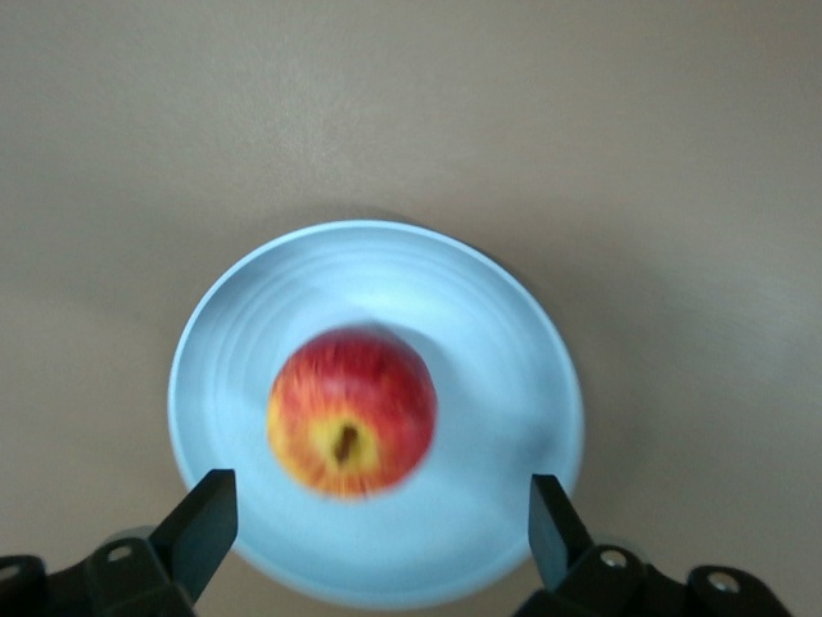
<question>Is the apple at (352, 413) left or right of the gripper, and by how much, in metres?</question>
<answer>left: 0.015 metres</answer>
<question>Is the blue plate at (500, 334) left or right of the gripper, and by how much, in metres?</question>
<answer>right: 0.051 metres</answer>
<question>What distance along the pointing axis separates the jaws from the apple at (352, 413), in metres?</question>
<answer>~0.037 metres</answer>
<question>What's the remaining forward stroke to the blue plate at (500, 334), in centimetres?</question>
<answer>~8.1 centimetres</answer>
